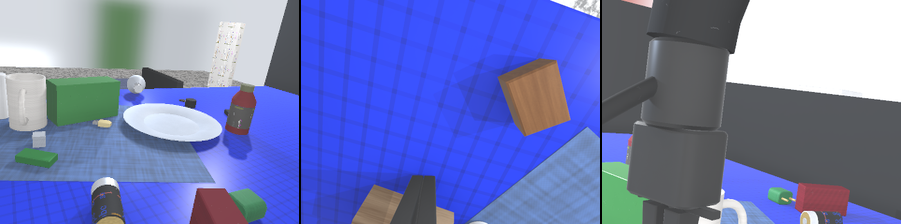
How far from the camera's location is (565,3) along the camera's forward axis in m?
0.705

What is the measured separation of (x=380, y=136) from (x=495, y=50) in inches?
3.89

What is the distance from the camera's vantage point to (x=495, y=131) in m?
0.116

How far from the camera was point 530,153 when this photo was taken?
0.397ft

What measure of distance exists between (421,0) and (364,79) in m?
0.059

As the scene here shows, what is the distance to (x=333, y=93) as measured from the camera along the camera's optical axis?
4.33 inches

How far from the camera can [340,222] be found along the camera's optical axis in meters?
0.156

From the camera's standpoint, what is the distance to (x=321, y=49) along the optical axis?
0.100 meters

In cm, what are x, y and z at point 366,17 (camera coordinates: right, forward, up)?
(-4.8, 9.3, 5.4)

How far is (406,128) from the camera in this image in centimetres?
11.7

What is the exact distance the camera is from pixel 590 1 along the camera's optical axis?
0.700m

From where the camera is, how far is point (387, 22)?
3.68 inches

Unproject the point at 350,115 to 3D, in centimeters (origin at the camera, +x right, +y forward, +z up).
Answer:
(-7.1, 11.5, -0.2)

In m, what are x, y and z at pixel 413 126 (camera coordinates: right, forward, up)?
(-0.026, 0.116, -0.010)
